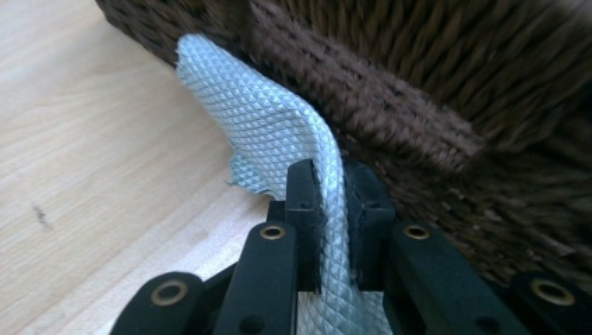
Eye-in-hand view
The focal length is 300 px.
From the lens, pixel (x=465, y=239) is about 11.6 cm away.
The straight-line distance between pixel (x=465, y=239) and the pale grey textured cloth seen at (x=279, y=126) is 8.3 cm.
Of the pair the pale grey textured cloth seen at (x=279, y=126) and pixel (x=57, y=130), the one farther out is pixel (x=57, y=130).
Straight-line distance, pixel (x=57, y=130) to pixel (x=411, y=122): 18.3 cm.
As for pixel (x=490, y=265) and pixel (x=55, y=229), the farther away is pixel (x=55, y=229).
